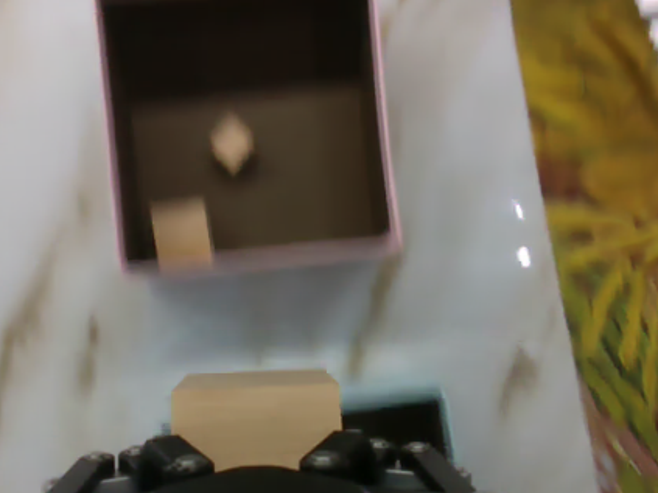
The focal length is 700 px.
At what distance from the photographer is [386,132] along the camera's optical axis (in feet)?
1.182

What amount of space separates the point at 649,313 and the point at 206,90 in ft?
0.968

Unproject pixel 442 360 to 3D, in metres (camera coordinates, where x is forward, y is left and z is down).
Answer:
(0.425, -0.067, 0.067)

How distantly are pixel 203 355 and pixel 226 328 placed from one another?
21mm

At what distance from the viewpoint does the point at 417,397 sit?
36.1 cm

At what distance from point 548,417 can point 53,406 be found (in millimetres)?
292

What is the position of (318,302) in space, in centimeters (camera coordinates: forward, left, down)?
(42.1, 0.7, 3.4)

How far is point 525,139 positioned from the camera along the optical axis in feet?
1.427

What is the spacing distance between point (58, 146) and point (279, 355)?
0.599 feet

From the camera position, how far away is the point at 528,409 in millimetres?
427

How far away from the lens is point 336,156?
0.423m

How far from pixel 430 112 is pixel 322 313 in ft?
0.450

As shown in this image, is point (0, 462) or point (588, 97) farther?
point (588, 97)

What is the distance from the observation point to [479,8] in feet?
1.430

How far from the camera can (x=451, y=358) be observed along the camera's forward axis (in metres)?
0.425

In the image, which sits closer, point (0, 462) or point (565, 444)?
point (0, 462)

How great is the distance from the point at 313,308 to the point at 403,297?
0.178 ft

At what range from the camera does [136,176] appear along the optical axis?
41.2 cm

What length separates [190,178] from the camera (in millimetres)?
416

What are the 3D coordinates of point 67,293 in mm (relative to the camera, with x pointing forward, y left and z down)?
(409, 156, 28)
